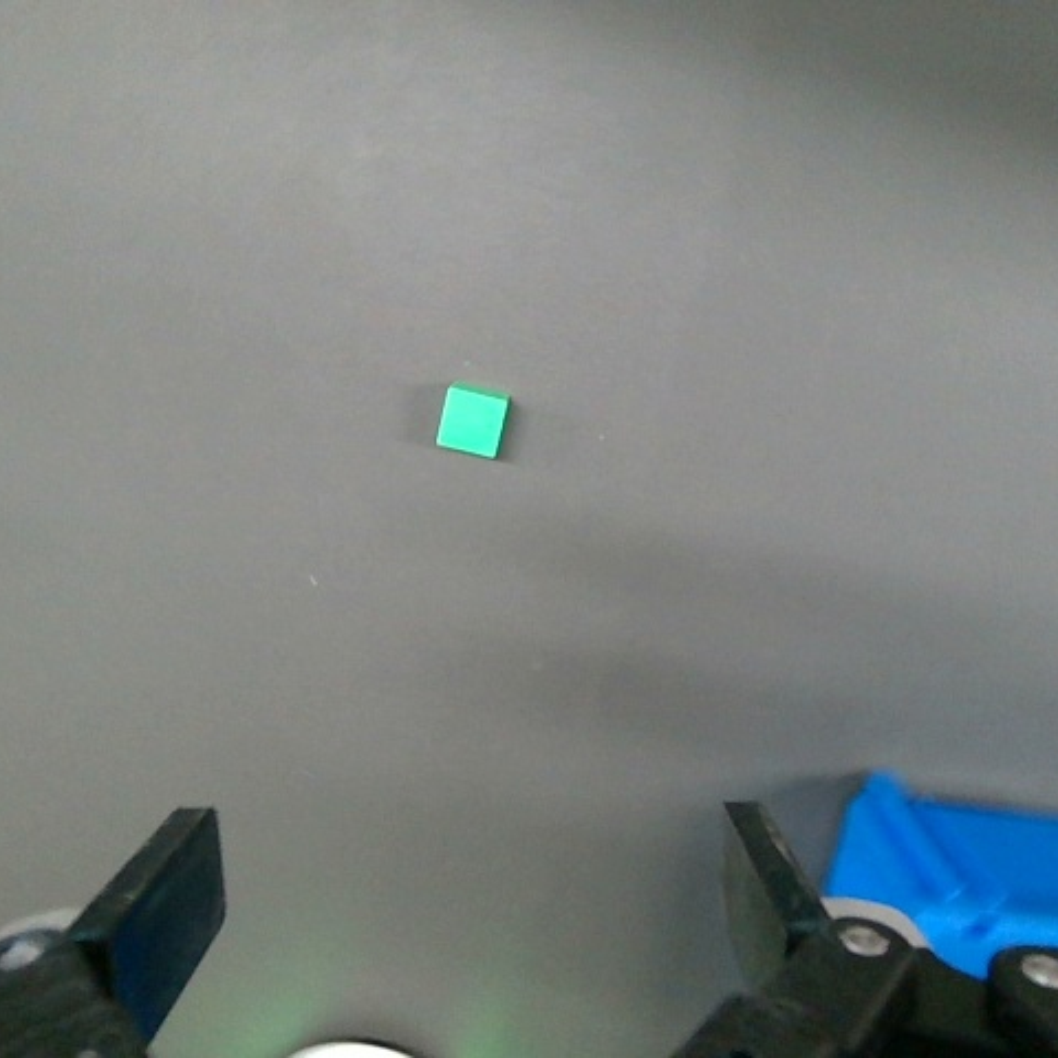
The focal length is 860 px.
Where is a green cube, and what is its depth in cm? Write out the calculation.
Location: (472, 413)
Opposite edges: (441, 412), (503, 427)
Apparent span = sqrt((503 - 441)^2 + (427 - 412)^2) = 64 px
Real span: about 3.8 cm
Distance = focal length * real span / apparent span = 860 * 3.8 / 64 = 51.1 cm
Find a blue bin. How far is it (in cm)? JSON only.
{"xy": [992, 880], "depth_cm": 49.4}
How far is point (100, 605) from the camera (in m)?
0.58
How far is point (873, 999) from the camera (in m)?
0.09
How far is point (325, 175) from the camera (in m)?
0.50
